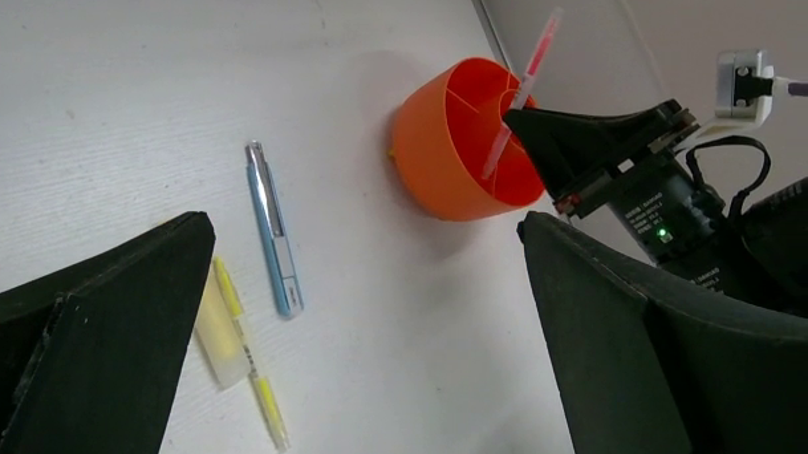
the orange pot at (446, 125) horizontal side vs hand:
right
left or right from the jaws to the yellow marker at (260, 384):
left
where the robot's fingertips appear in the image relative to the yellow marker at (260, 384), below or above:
above
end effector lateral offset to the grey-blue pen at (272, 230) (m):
0.08 left
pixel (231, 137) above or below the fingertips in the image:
above
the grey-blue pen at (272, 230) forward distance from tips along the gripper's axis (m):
0.14
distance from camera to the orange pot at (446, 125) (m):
0.44
